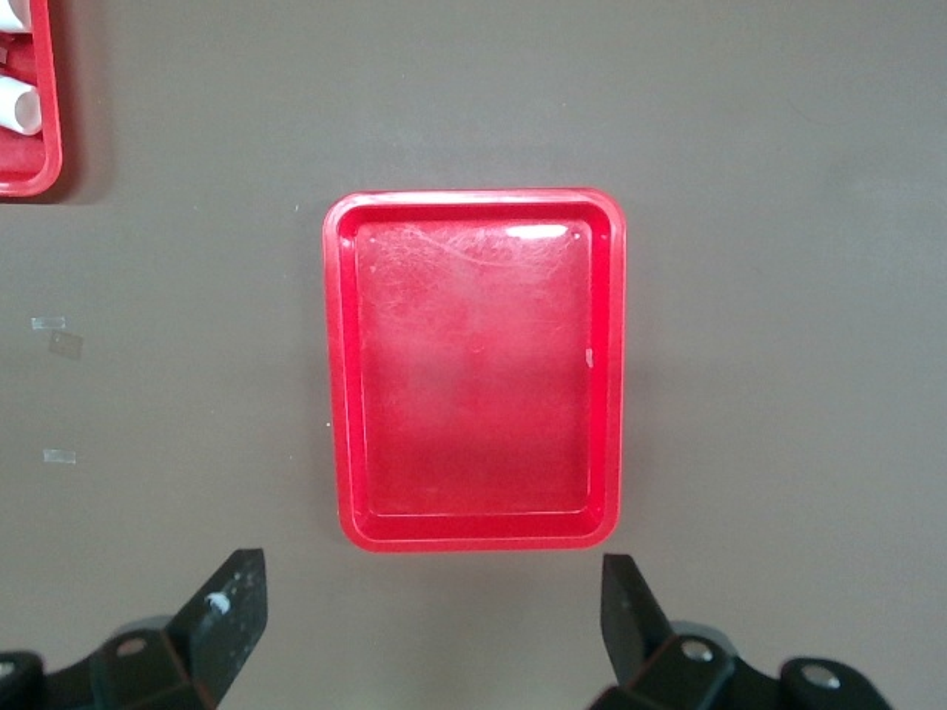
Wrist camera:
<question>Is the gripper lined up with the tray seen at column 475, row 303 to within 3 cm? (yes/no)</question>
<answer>no</answer>
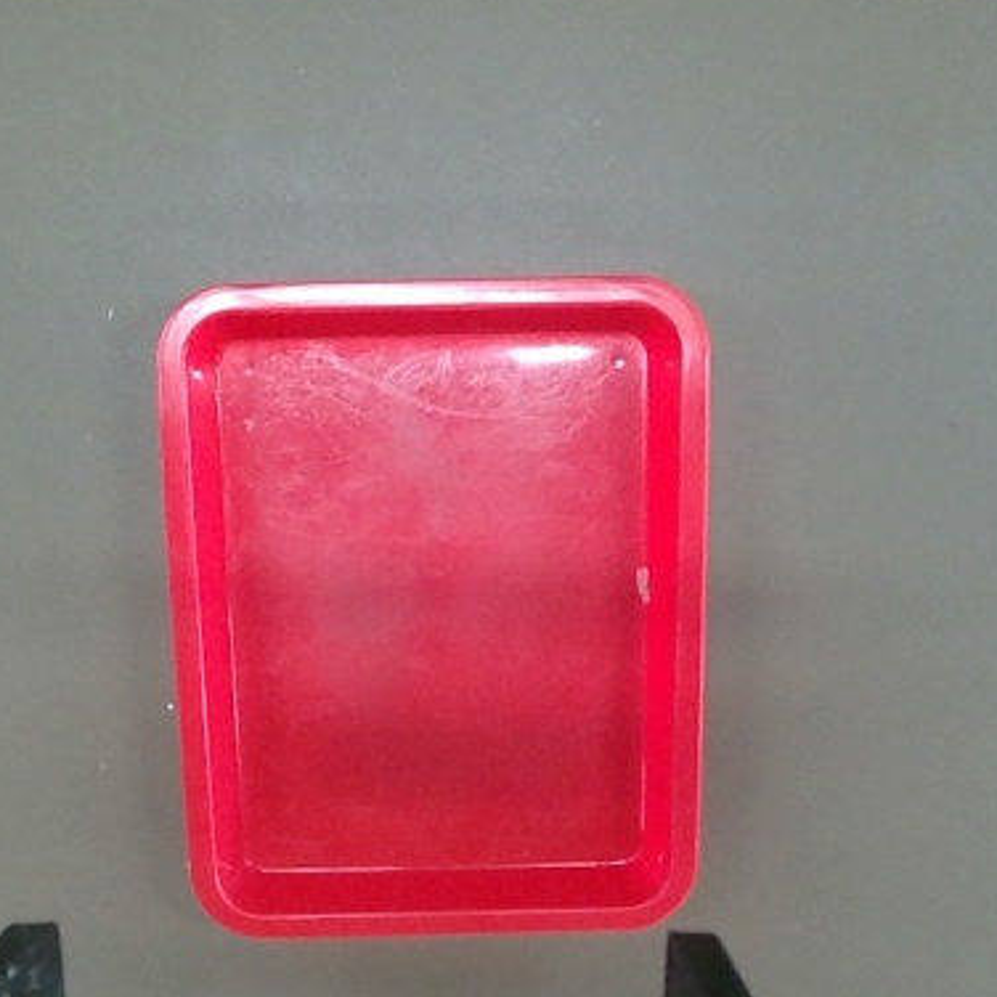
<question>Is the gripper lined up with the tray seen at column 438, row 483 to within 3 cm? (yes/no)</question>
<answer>no</answer>
